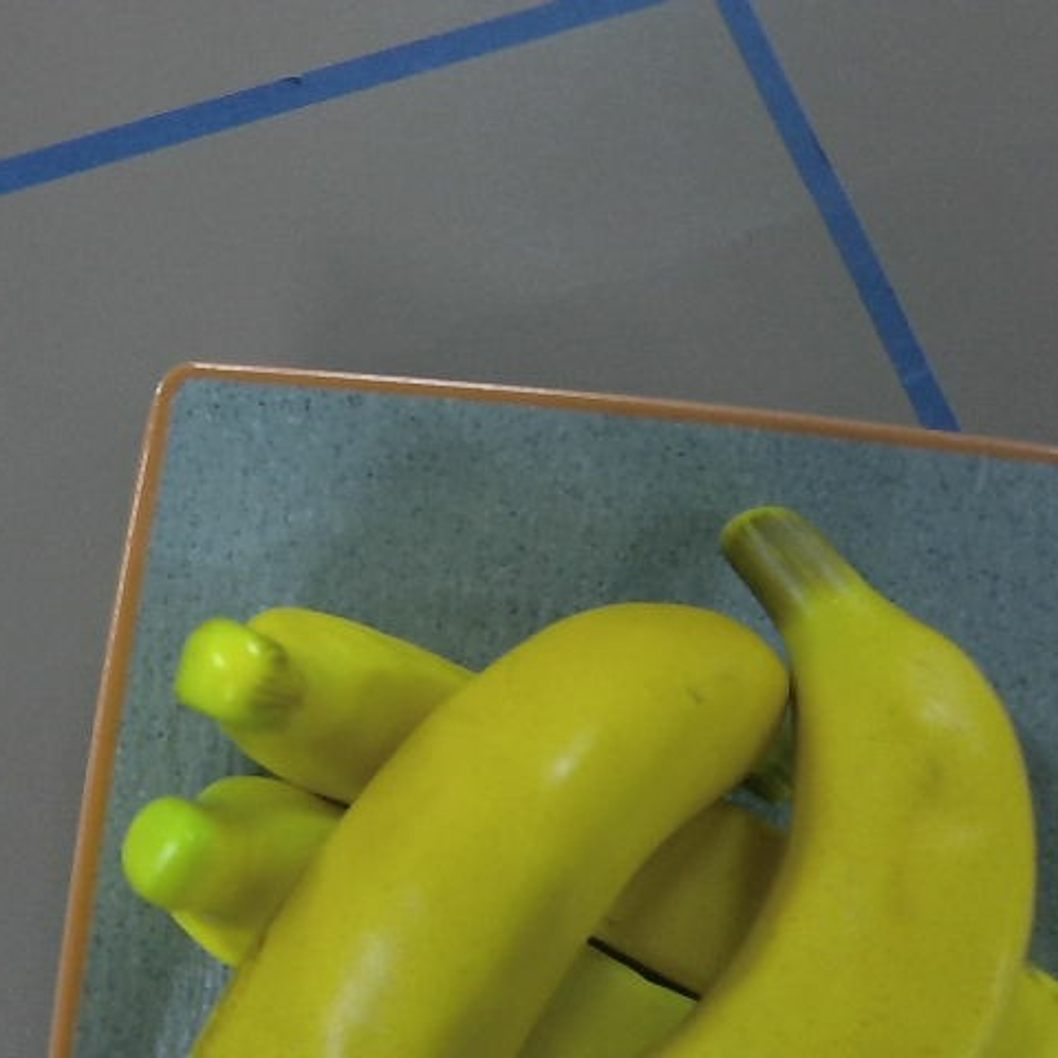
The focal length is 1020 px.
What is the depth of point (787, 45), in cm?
31.1
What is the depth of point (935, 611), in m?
0.224
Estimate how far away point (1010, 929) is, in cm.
14.1
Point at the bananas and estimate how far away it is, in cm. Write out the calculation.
Location: (576, 838)
Edges: (380, 771), (588, 939)
Apparent size = sqrt((588 - 380)**2 + (939 - 771)**2) = 267 px
True size ~ 3.6 cm
Depth = focal length * true size / apparent size = 1020 * 3.6 / 267 = 13.8 cm
